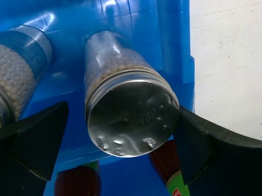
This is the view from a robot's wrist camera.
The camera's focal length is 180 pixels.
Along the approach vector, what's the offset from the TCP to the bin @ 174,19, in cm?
roughly 10.1 cm
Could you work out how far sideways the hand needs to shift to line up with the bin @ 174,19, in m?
right by 0.060 m
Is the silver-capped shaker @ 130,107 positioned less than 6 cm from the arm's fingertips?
yes
